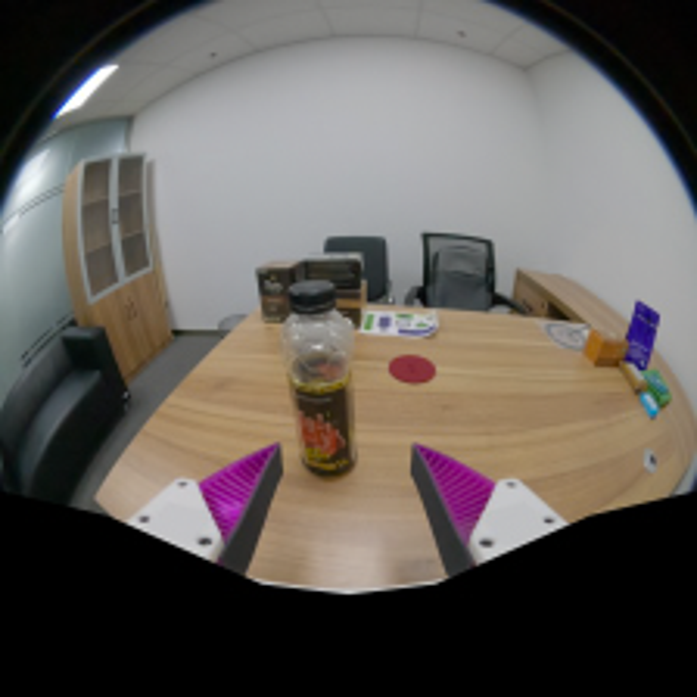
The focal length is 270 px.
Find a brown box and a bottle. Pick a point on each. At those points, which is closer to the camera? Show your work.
Brown box: at (275, 278), depth ≈ 63.8 cm
Bottle: at (318, 343), depth ≈ 22.6 cm
Compare the depths: 22.6 < 63.8
Closer: bottle
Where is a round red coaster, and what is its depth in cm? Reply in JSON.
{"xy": [409, 368], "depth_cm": 50.7}
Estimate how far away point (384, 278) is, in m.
1.544
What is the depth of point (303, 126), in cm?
136.1
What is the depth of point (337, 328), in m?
0.231
